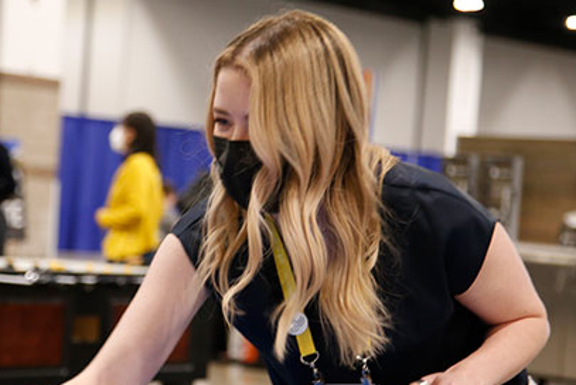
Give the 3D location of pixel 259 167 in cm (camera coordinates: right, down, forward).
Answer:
(-4, -3, 172)

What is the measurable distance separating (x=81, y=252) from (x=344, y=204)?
54.2 feet

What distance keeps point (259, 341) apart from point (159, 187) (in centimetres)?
478

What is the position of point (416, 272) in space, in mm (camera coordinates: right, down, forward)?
(177, 110, 1777)

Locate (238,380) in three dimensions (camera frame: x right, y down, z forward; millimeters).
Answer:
(-330, 1253, 8543)

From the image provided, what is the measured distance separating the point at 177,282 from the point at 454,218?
40cm

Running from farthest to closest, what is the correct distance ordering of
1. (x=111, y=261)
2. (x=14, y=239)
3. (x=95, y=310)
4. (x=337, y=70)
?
(x=14, y=239)
(x=111, y=261)
(x=95, y=310)
(x=337, y=70)

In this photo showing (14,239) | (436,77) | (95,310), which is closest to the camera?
(95,310)

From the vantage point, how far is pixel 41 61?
391 inches

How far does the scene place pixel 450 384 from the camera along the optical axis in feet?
5.46

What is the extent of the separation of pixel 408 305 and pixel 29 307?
3.08 metres

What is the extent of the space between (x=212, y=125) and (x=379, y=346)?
383mm

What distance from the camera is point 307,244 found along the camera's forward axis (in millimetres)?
1651

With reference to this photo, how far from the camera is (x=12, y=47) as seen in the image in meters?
9.65

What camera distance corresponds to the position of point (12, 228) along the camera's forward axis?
897cm

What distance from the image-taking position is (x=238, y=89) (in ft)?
5.63

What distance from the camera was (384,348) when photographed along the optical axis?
1771 millimetres

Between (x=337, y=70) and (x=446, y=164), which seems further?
(x=446, y=164)

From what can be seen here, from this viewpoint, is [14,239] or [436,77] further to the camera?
[436,77]

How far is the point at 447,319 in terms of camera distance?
182 cm

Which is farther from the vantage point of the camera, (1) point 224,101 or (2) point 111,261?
(2) point 111,261

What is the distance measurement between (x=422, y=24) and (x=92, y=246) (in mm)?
7235

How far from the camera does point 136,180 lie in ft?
21.3
